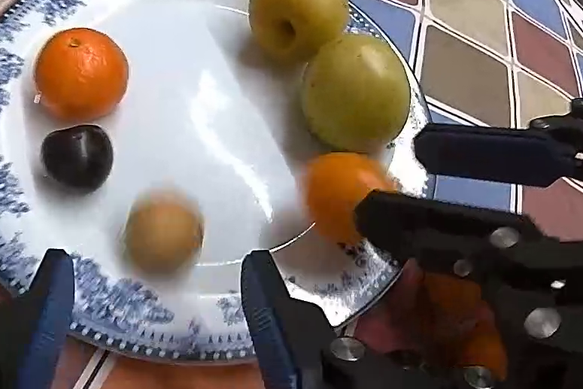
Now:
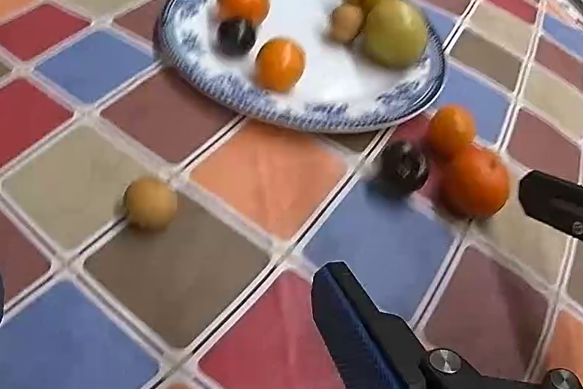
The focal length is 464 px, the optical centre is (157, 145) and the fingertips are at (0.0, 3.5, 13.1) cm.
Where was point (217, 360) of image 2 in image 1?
out of view
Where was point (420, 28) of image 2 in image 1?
[399, 78]
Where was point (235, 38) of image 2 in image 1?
[75, 164]
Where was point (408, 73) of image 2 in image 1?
[380, 154]
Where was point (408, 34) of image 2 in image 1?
[381, 96]
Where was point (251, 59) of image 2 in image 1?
[104, 207]
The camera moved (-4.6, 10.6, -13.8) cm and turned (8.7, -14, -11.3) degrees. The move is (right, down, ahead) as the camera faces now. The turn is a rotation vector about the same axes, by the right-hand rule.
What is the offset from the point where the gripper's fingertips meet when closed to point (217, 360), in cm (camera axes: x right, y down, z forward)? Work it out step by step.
Same point in image 1: out of view, so can't triangulate
Depth by eye ≈ 18.6 cm
Right of the camera ≈ 2.6 cm
Down from the camera ≈ 9.4 cm
From the fingertips = (right, down, depth) − fingertips = (2.6, 9.4, 18.6) − (0.0, 3.5, 13.1) = (2.6, 5.9, 5.5) cm
Would closing now pinch that exact spot? no
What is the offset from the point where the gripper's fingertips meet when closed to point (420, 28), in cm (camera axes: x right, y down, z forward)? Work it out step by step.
Same point in image 1: (399, 78)
Lens distortion: too large to triangulate
Depth by eye ≈ 28.1 cm
Right of the camera ≈ 18.6 cm
Down from the camera ≈ -8.2 cm
From the fingertips = (right, down, depth) − fingertips = (18.6, -8.2, 28.1) − (0.0, 3.5, 13.1) = (18.6, -11.7, 15.0) cm
Would closing now pinch that exact spot? no
